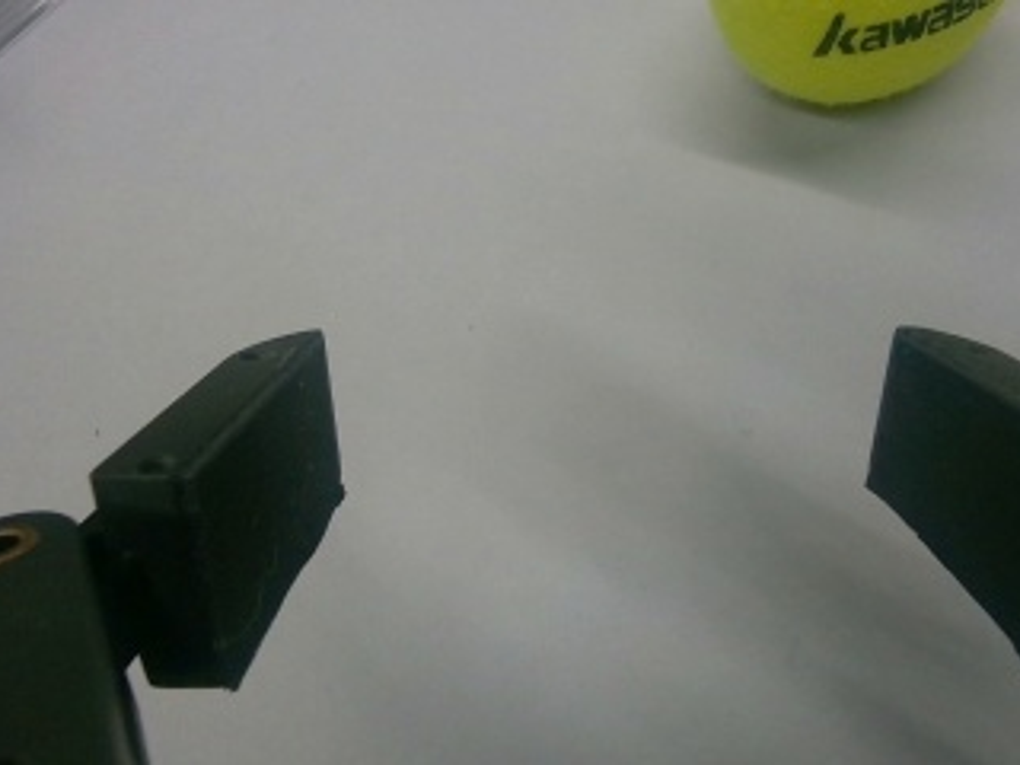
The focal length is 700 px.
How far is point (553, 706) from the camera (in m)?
0.128
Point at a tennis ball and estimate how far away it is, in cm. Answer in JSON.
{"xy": [836, 52], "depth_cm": 14.2}
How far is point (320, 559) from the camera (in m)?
0.156
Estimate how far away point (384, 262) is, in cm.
19.3
